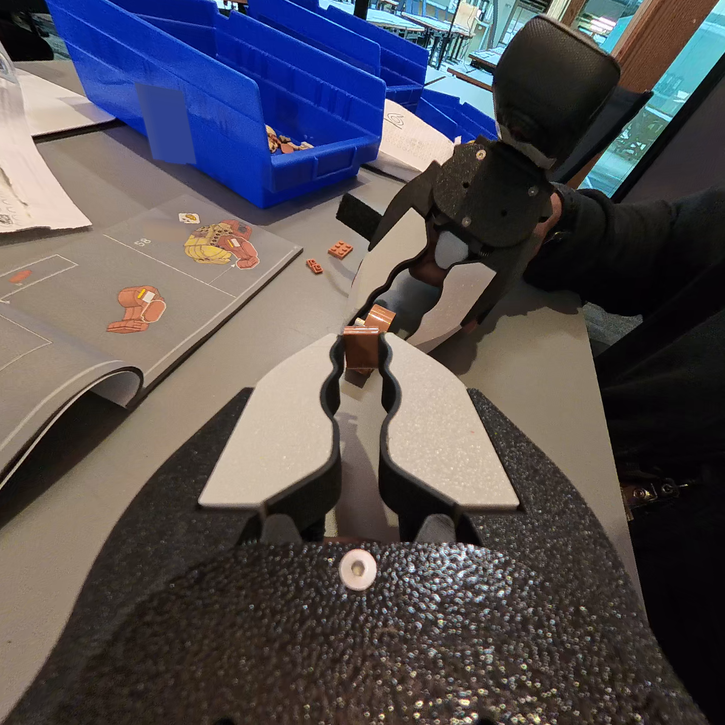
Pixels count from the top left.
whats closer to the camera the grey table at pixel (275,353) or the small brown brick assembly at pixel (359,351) The small brown brick assembly.
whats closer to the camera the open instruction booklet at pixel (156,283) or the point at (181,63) The open instruction booklet at pixel (156,283).
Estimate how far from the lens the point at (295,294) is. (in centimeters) Around 25.1 centimeters.
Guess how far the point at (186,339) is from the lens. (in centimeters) Around 19.4 centimeters.
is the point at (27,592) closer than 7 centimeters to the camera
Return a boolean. False
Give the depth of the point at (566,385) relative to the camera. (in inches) Around 10.5 inches.
